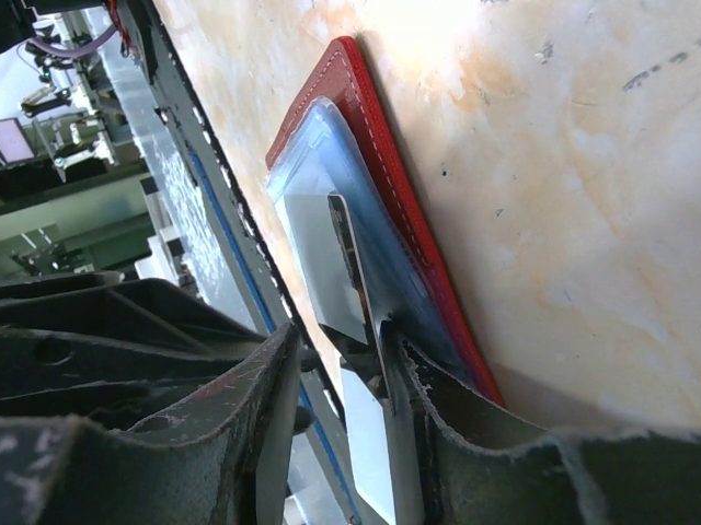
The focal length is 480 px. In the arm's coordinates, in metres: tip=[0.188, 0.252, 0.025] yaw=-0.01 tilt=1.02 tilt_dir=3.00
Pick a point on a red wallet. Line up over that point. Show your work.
Red wallet: pixel (337, 81)
Going straight down, the gripper lands at: (340, 331)
Gap right in the picture ≈ -0.020 m
Gap up in the picture ≈ 0.069 m
Picture right, in the arm's axes = (cos(yaw), sin(yaw)) = (cos(-0.01), sin(-0.01)) = (1.000, -0.010)
Picture up, in the arm's axes = (-sin(yaw), cos(yaw)) = (0.010, 1.000)
Move = gap right × picture right + gap up × picture up = -0.020 × (1.000, -0.010) + 0.069 × (0.010, 1.000) = (-0.019, 0.069) m
Target = tip + move = (0.188, 0.252) + (-0.019, 0.069) = (0.169, 0.321) m
Distance to move = √((-0.019)² + 0.069²) = 0.072 m
Lined up before moving (within 0.02 m)? 0.072 ≥ 0.02, so no
